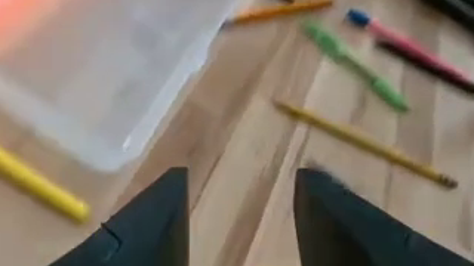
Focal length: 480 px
How big is the sideways gap from the hand to the supply box located at <98, 48>, and which way? [mm]
left by 91
Given the gripper's current pointing direction, how far ahead of the fingertips is the supply box located at <98, 48>? [mm] Just the number.
259
